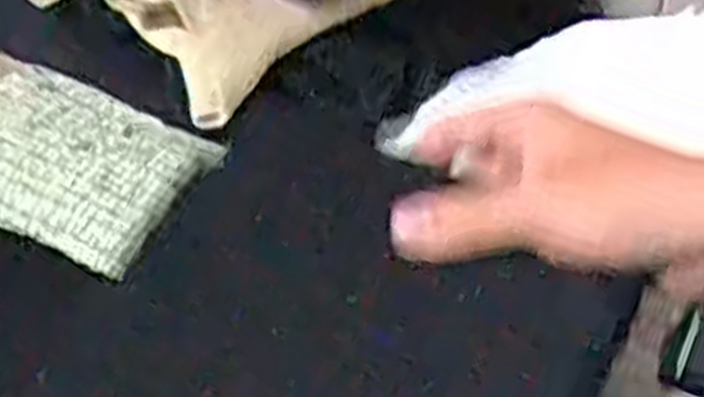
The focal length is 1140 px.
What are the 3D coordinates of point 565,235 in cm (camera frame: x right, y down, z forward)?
(8.0, 1.4, 42.7)

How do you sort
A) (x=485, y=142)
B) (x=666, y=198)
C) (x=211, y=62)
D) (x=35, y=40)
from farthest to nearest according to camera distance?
(x=35, y=40), (x=211, y=62), (x=485, y=142), (x=666, y=198)

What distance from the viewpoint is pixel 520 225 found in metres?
0.43

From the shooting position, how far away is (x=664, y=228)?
41.6 centimetres

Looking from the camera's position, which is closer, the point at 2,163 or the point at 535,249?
the point at 535,249

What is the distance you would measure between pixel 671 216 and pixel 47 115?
0.37 metres

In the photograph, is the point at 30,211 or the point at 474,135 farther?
the point at 30,211

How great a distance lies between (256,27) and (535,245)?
8.75 inches

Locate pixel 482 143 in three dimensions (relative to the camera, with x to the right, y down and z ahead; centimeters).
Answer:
(5.3, -2.2, 46.3)

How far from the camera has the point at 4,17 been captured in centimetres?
68.1

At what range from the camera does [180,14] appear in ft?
1.89

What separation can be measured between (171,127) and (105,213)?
71mm

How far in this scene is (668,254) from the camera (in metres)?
0.42

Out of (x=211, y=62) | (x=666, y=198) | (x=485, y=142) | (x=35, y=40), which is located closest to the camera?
(x=666, y=198)

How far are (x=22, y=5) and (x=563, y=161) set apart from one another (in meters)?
0.38

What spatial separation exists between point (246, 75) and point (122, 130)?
93 mm

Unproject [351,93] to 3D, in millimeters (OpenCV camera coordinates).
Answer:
(-1, -57, 623)

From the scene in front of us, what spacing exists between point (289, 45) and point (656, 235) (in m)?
0.25

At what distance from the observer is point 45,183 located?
60.6 centimetres

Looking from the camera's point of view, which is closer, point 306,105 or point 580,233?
point 580,233

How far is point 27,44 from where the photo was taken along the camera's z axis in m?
0.68

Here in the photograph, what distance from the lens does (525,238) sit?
17.03 inches

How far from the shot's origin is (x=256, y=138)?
2.019 ft
